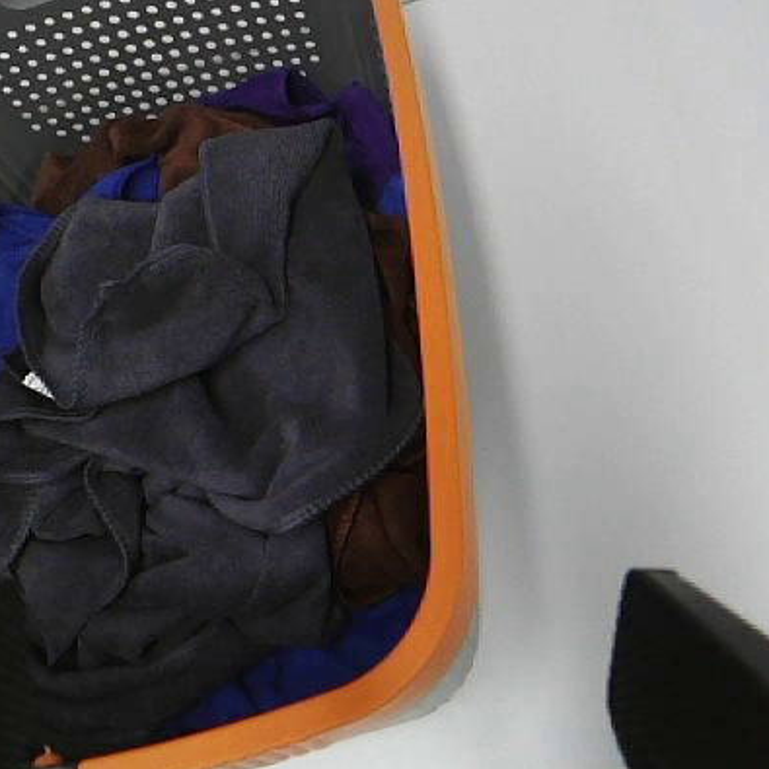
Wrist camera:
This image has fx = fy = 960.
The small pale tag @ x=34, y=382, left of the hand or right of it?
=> left
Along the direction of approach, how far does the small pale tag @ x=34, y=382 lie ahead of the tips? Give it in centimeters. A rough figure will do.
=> 30 centimeters
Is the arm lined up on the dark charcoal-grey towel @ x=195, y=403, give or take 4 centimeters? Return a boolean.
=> false
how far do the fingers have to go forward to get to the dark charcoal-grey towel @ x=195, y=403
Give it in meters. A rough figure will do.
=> 0.28 meters
